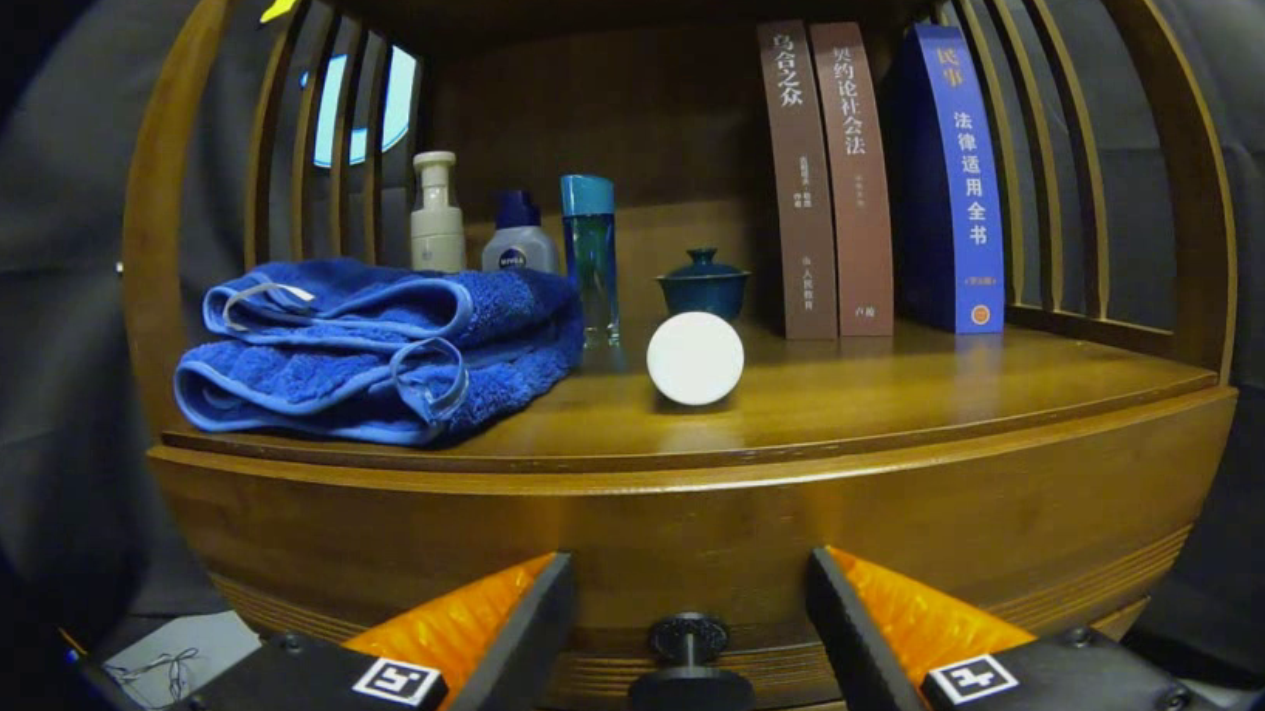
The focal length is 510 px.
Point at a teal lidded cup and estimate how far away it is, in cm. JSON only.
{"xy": [704, 285], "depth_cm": 36.0}
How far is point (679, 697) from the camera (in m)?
0.097
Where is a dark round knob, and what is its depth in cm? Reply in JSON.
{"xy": [685, 680], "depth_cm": 9.7}
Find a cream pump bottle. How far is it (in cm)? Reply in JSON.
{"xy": [438, 212], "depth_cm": 33.7}
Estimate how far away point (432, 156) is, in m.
0.322
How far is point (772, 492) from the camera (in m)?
0.127
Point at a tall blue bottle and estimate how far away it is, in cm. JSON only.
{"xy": [593, 257], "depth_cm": 35.4}
